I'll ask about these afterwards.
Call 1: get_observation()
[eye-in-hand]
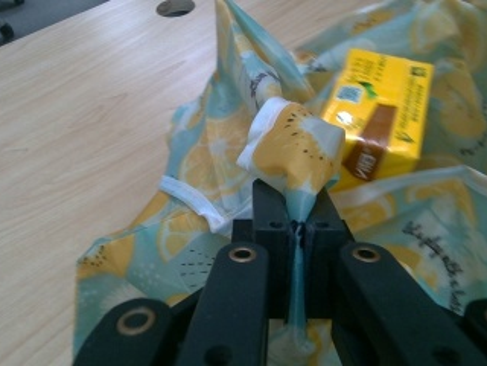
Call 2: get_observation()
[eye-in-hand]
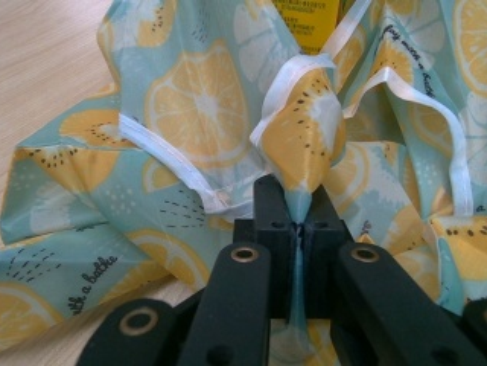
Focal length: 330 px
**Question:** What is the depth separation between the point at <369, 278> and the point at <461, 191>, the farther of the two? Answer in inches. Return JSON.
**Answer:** {"estimate_in": 2.6}

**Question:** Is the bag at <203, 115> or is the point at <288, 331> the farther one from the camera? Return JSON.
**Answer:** {"estimate": "bag at <203, 115>"}

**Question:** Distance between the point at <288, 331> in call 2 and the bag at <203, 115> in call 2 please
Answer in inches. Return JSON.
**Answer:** {"estimate_in": 3.3}

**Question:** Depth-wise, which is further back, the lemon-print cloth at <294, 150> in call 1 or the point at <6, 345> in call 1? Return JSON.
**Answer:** {"estimate": "point at <6, 345> in call 1"}

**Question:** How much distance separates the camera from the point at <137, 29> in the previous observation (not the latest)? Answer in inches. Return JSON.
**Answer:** {"estimate_in": 15.4}

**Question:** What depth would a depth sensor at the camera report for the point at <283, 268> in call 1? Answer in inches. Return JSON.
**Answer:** {"estimate_in": 3.1}

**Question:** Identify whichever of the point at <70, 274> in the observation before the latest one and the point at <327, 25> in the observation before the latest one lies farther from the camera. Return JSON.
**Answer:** {"estimate": "point at <327, 25> in the observation before the latest one"}

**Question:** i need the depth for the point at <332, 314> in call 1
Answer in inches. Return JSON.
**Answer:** {"estimate_in": 3.1}

